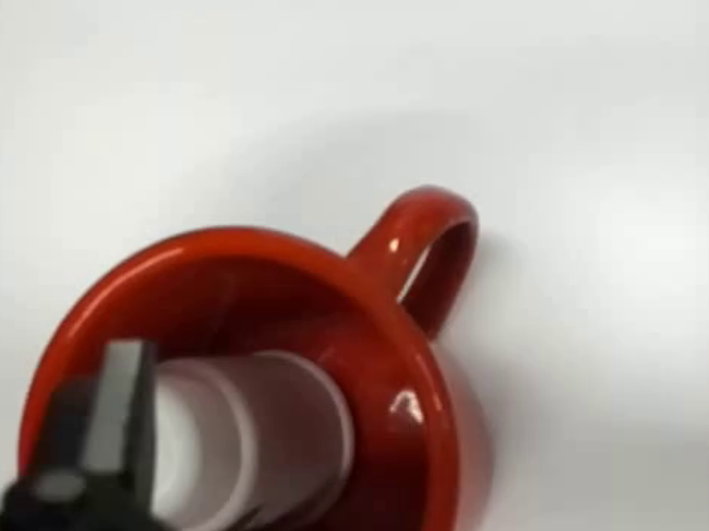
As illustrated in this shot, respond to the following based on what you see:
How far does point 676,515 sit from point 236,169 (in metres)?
0.144

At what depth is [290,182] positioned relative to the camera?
0.304 metres

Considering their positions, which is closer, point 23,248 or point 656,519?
point 656,519

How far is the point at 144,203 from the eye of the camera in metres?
0.314

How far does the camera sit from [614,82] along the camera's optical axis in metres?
0.284

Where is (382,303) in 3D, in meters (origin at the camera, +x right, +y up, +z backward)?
(0.005, -0.007, -0.214)

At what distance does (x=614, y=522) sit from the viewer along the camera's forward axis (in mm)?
270

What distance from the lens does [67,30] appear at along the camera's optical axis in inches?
12.96

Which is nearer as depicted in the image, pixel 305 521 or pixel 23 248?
pixel 305 521

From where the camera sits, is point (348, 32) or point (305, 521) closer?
point (305, 521)

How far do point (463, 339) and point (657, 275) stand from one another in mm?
49

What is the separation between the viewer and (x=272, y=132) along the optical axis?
0.307m

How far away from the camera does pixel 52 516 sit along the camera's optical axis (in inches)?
4.34

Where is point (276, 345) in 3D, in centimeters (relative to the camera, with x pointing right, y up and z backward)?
(-2.0, -2.1, -28.5)

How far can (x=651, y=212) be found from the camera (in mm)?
278

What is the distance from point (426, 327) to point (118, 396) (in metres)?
0.145

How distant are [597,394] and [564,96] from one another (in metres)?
0.076

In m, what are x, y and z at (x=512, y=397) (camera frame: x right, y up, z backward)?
(0.039, -0.033, -0.280)

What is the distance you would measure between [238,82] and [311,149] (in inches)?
1.21

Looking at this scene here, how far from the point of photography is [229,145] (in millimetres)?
310
